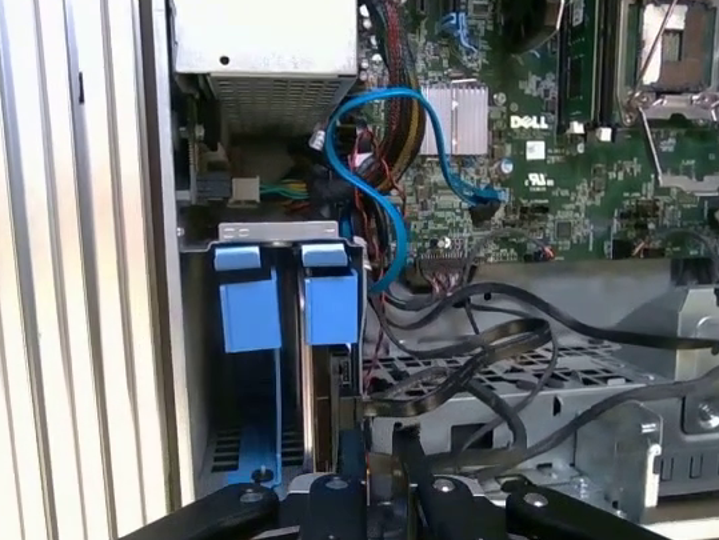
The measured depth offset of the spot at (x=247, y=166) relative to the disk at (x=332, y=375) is 108 mm.
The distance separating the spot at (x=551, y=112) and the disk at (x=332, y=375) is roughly 248 mm.
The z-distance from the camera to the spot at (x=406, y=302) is 348 mm.
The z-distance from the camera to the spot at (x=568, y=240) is 370 mm.
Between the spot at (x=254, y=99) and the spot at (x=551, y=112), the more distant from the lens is the spot at (x=551, y=112).
